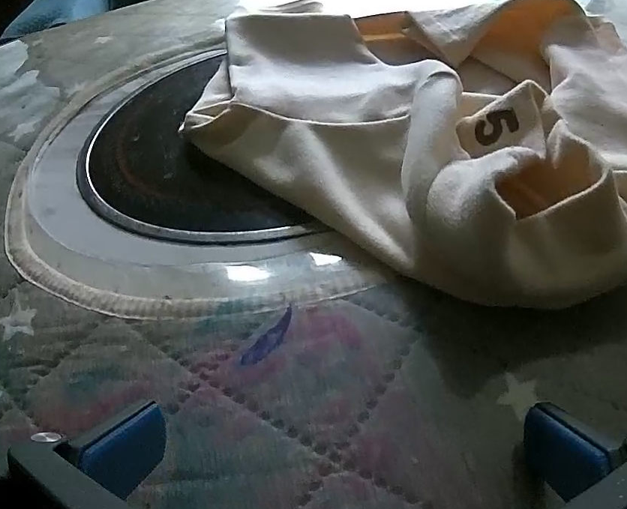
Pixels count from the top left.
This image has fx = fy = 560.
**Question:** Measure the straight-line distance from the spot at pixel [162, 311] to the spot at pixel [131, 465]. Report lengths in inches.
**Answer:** It's about 3.7 in.

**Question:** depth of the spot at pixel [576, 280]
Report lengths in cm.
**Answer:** About 16.7 cm.

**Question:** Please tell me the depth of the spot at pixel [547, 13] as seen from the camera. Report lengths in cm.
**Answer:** I'd estimate 30.1 cm.

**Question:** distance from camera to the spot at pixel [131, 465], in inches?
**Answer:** I'd say 4.6 in.

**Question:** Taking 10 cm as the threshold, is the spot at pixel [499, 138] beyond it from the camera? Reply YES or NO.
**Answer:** YES.

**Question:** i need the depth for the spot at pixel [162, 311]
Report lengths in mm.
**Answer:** 206 mm.

